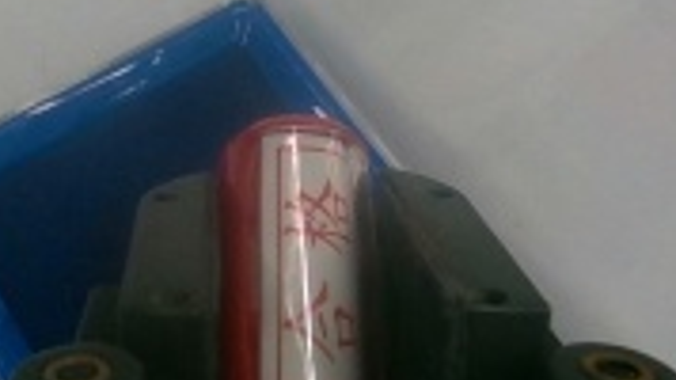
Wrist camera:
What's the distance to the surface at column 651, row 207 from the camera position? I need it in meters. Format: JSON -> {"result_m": 0.190}
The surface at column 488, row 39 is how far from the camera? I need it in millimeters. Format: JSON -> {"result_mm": 200}
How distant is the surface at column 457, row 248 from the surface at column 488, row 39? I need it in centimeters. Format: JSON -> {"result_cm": 12.4}
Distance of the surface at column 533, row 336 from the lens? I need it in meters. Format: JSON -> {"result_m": 0.076}
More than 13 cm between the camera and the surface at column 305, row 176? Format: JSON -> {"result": false}
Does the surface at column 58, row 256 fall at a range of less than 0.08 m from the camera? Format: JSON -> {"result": false}
